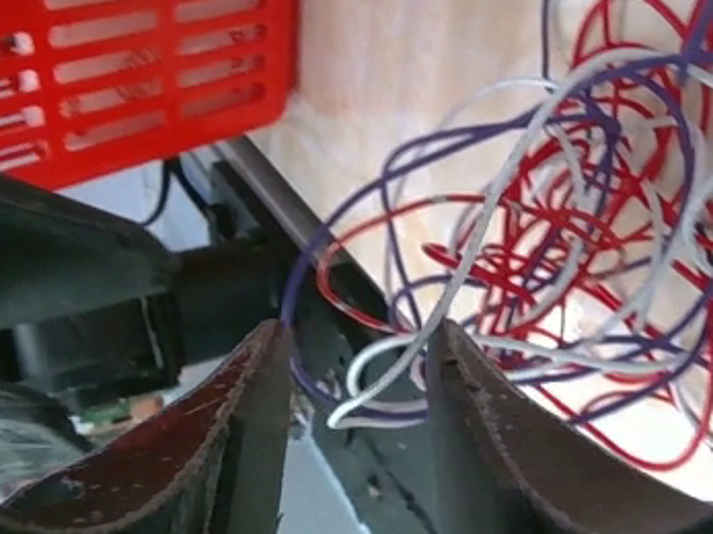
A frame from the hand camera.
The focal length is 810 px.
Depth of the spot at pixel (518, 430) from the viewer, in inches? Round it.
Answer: 4
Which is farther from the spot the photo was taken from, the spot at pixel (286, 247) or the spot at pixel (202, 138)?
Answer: spot at pixel (286, 247)
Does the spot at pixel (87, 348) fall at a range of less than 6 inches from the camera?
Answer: no
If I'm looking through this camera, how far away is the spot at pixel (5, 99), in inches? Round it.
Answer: 12
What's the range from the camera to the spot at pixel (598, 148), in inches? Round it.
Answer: 8
